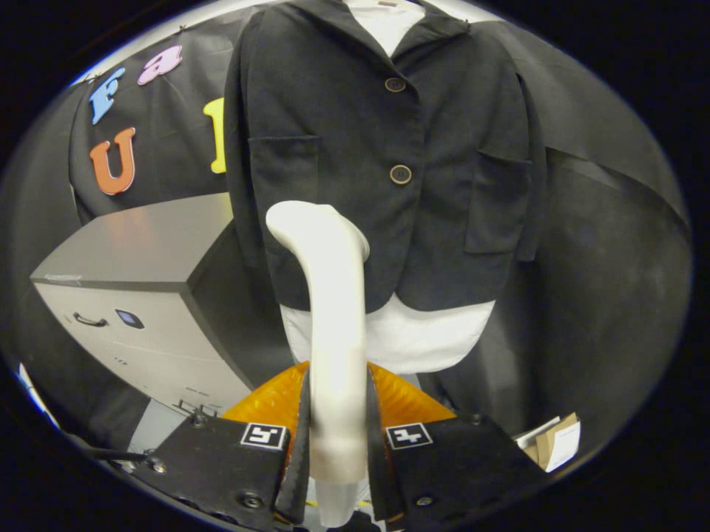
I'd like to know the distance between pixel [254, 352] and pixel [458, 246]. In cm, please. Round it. 38 cm.
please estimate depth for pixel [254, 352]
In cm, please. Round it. 37 cm.
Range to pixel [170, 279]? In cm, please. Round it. 18 cm.
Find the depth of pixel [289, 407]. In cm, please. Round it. 9 cm.
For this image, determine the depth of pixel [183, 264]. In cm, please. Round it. 20 cm.
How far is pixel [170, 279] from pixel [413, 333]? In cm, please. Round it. 32 cm.
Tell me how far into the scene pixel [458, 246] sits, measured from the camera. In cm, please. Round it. 27 cm.
